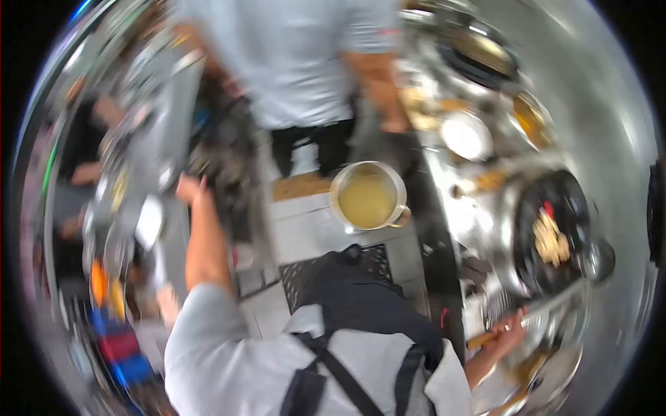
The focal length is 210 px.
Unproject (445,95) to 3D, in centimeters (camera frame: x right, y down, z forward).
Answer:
(44.9, -49.3, 71.2)

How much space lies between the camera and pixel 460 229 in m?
0.599

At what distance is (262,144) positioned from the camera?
135.9 centimetres

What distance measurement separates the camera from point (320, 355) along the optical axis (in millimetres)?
187

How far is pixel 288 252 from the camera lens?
4.629ft

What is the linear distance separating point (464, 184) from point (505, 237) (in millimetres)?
228

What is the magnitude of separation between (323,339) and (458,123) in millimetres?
663

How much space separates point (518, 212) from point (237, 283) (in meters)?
1.198

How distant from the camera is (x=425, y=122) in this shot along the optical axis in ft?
1.964

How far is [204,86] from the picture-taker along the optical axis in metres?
0.912

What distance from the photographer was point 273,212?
1.397m

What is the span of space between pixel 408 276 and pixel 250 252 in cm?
99.7

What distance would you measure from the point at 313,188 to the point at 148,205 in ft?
3.595

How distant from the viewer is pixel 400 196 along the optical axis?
78.6 centimetres

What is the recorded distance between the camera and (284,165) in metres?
1.343

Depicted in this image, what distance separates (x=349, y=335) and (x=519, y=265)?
24.69 inches

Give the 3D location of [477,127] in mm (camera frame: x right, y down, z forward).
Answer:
(450, -275, 542)

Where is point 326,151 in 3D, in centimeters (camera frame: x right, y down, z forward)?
(-7.3, -38.2, 128.9)
